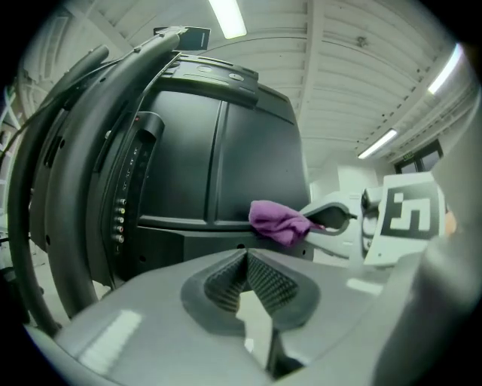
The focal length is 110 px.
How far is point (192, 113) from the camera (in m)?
0.214
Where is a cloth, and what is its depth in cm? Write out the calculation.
Location: (277, 221)
Opposite edges: (275, 241), (291, 208)
Apparent span = √((291 - 275)² + (241 - 208)²) = 37 px
True span ≈ 5.7 cm
Depth = focal length · true span / apparent span = 110 · 5.7 / 37 = 16.9 cm
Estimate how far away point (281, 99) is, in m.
0.354
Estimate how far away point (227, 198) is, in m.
0.203
